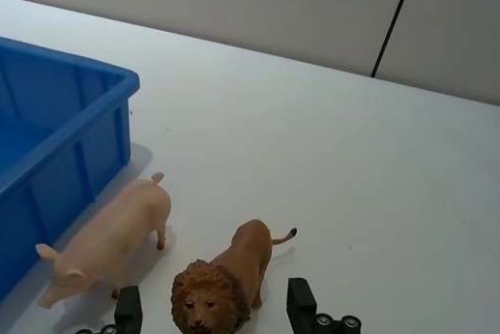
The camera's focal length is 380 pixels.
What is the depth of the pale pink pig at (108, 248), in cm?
21.0
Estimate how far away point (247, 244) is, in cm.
18.8
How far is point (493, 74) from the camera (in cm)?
42.3
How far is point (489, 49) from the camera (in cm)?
41.0
